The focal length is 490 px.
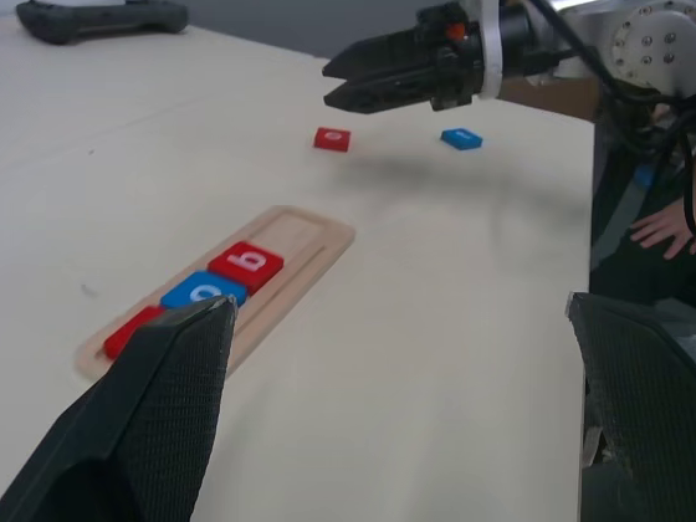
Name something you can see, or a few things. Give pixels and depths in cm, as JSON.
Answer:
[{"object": "loose red block", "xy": [332, 141], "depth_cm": 39.7}, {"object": "loose blue block", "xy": [461, 141], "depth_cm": 43.7}]

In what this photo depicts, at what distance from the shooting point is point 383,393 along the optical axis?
198 millimetres

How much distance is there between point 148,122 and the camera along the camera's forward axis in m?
0.411

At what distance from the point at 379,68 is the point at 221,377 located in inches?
10.74

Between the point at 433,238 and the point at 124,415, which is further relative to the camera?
the point at 433,238

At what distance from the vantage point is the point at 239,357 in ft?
0.665

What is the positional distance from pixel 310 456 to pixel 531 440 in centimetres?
8.6

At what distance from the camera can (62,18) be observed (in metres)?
0.558

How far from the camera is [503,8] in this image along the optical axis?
30.2 centimetres

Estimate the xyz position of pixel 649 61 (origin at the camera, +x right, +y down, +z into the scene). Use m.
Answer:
(0.180, -0.120, 0.283)

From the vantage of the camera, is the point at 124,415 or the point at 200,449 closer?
the point at 124,415

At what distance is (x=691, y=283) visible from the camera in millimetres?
864

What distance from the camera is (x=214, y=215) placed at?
0.982ft

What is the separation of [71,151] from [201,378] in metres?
0.334

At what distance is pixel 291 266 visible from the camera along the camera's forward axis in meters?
0.260

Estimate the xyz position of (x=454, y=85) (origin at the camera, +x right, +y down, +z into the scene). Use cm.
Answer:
(6.8, -11.3, 31.2)

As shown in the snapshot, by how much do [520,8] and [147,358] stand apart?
31.7cm

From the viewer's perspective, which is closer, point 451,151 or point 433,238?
point 433,238
